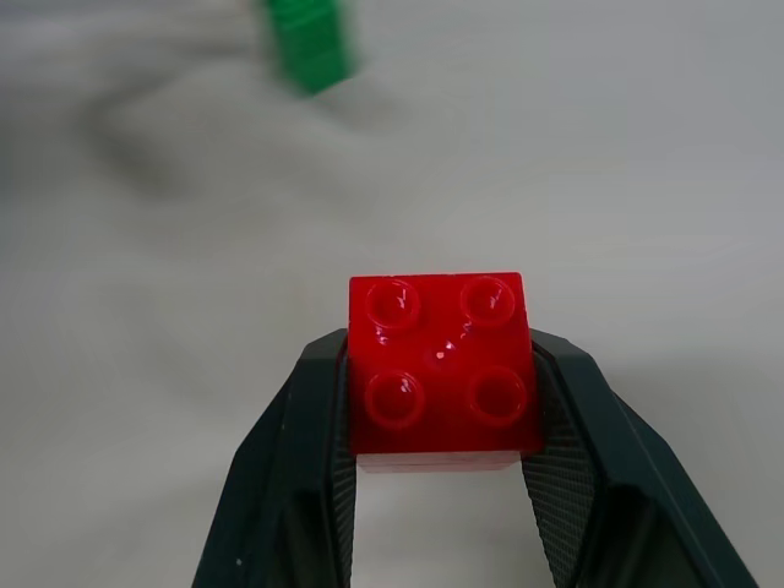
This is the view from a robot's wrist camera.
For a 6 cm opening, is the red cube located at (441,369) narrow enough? Yes
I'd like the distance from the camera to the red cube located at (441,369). 3.1 in
